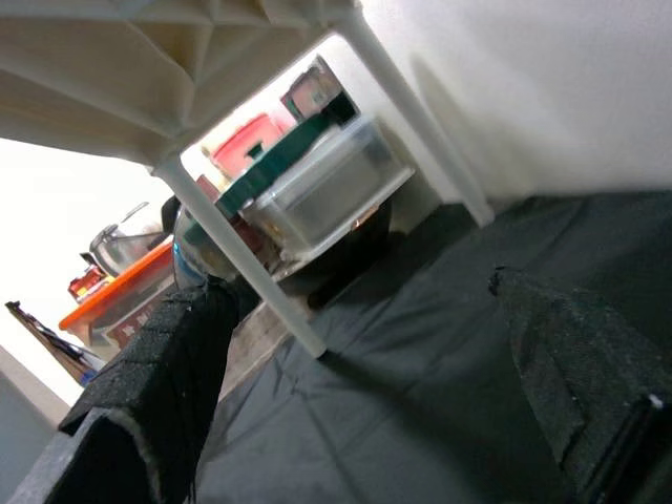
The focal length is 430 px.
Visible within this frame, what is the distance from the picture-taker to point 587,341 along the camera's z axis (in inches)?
2.79

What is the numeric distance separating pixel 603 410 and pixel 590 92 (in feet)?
1.768

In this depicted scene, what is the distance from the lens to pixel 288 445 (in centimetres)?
54.2

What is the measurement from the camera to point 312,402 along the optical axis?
59.6 centimetres

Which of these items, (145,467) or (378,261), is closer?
(145,467)

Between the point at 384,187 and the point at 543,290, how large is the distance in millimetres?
787

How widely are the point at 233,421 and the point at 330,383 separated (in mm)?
213

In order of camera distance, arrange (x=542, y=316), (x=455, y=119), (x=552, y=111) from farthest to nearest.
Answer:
1. (x=455, y=119)
2. (x=552, y=111)
3. (x=542, y=316)

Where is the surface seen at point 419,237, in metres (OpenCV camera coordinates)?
(0.172, -0.030, 0.914)

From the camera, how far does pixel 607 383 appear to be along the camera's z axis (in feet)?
0.218

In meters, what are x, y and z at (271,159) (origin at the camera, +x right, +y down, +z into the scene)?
(-0.149, -0.205, 0.941)

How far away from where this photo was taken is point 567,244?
1.784 feet

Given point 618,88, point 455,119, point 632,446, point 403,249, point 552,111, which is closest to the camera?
point 632,446

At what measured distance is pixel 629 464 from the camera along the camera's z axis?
64mm

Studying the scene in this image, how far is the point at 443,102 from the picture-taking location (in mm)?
744

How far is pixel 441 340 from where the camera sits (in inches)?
20.86

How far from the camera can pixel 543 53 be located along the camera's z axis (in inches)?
20.20

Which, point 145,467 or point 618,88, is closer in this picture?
point 145,467

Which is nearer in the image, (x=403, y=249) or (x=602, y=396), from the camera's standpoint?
(x=602, y=396)

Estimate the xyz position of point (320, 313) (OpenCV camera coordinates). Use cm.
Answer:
(-3.8, 12.9, 89.6)

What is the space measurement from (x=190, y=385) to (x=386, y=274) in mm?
787

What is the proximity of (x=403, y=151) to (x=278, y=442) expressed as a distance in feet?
1.997

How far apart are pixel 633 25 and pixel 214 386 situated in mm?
518
